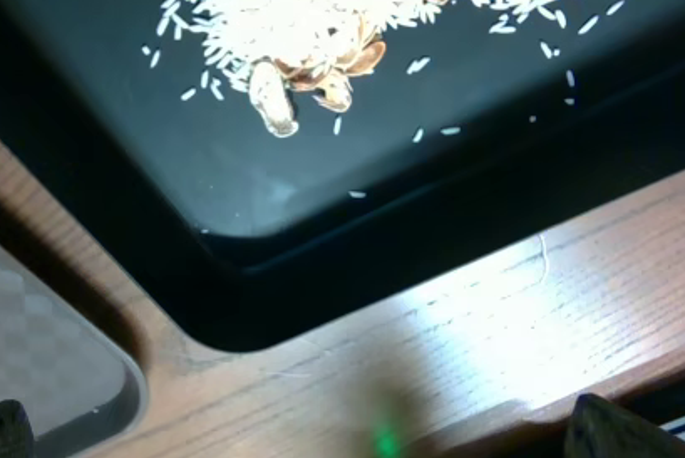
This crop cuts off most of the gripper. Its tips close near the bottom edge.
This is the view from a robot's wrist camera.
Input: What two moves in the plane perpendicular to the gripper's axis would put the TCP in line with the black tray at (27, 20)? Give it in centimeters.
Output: 8.7 cm to the left, then 6.5 cm up
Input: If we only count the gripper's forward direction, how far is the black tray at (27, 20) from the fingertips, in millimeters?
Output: Roughly 121 mm
